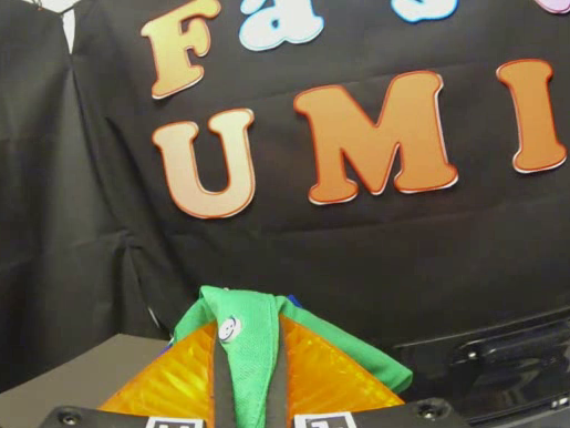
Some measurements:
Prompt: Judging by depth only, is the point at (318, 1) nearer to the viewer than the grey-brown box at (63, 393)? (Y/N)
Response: N

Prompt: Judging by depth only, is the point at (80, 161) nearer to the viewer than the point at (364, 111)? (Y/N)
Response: N

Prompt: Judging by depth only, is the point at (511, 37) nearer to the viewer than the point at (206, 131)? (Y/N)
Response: Y

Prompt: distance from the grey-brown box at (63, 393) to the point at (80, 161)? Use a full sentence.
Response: Going straight from the grey-brown box at (63, 393) to the point at (80, 161) covers 35.3 in.

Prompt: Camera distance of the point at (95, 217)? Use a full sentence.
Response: Along the camera's viewing axis, the point at (95, 217) is 41.7 in out.

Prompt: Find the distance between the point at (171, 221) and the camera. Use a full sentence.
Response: Relative to the camera, the point at (171, 221) sits at a depth of 44.1 in.

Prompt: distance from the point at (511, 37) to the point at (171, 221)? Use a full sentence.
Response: distance from the point at (511, 37) to the point at (171, 221) is roughly 46.8 in

